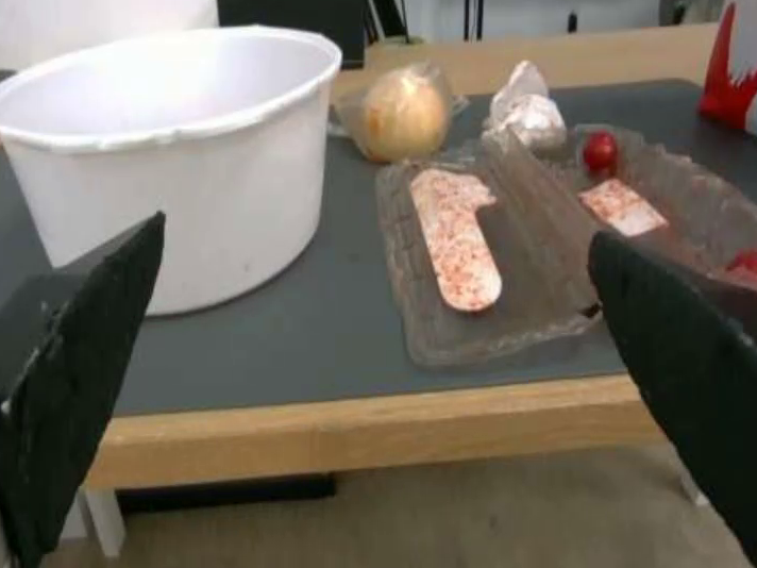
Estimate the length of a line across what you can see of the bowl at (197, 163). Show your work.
True span ≈ 17.5 cm
Endpoints: (29, 208), (327, 130)
Span in the image = √((327 - 29)² + (208 - 130)²) = 308 px
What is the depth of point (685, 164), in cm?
32.6
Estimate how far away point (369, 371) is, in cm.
26.0
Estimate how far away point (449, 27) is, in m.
3.049
